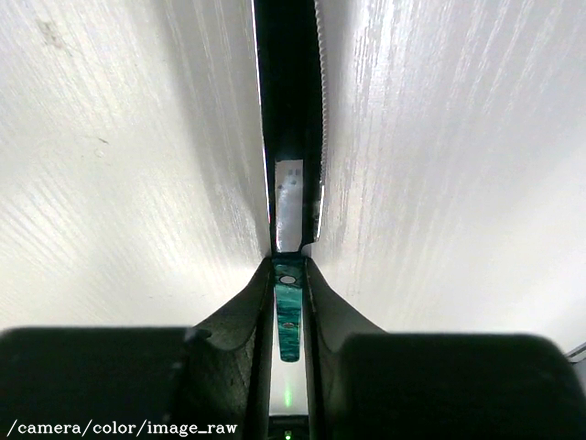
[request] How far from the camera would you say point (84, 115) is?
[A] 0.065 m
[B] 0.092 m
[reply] B
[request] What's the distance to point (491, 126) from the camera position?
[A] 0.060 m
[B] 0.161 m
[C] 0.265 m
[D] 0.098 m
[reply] D
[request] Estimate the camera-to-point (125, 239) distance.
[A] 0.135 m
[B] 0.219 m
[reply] A
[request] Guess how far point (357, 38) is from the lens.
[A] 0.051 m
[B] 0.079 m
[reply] B
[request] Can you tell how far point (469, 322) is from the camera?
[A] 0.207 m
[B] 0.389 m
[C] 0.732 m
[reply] A
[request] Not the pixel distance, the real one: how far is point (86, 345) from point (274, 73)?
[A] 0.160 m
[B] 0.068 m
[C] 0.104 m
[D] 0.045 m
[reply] B
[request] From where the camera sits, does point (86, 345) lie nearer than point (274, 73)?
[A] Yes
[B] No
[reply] A
